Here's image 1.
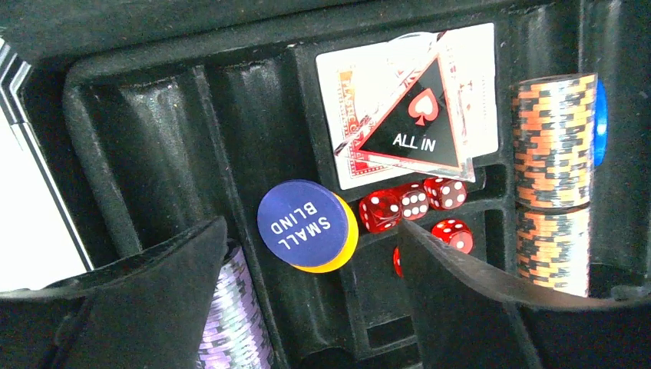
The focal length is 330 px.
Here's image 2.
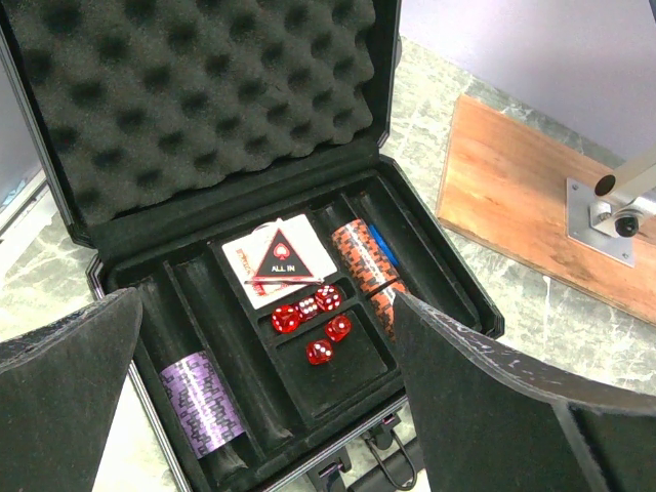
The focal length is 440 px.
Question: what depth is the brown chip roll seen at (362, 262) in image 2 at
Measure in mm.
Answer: 414 millimeters

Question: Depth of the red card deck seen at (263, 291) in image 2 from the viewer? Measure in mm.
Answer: 390 millimeters

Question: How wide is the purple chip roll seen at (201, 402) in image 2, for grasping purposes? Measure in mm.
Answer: 37 millimeters

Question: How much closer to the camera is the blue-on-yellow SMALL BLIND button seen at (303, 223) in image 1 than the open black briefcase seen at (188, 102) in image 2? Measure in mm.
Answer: 179 millimeters

